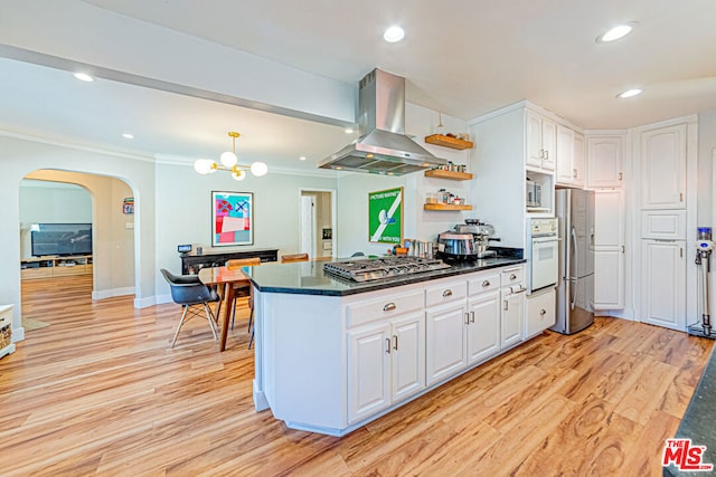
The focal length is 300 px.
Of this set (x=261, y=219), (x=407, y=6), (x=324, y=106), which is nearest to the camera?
(x=407, y=6)

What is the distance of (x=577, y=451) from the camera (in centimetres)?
162

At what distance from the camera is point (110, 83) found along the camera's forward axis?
237 cm

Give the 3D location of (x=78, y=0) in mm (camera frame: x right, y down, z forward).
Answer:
(-1452, -1239, 1541)

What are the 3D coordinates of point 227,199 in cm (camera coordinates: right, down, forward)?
(-236, -71, 537)

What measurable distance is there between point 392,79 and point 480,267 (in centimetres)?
166

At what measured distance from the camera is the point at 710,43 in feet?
6.34

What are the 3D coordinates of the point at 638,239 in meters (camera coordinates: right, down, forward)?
(3.49, 0.01, 3.69)

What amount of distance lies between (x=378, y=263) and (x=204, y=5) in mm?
1891

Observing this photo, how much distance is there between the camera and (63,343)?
314 centimetres

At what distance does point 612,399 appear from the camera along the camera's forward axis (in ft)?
6.82

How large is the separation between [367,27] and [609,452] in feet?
9.11

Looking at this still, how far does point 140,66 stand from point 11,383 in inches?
105

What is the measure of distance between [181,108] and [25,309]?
423 centimetres

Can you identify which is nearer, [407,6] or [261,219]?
[407,6]

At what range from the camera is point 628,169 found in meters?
3.72

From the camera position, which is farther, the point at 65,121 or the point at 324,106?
the point at 65,121

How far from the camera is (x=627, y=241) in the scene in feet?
12.3

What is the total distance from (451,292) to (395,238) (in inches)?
110

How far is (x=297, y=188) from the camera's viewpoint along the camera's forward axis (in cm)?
612

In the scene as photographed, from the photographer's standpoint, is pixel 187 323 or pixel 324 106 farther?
pixel 187 323

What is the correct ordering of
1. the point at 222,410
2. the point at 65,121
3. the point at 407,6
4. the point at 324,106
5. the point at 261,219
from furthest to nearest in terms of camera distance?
the point at 261,219 → the point at 65,121 → the point at 324,106 → the point at 222,410 → the point at 407,6

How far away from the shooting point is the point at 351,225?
603 centimetres
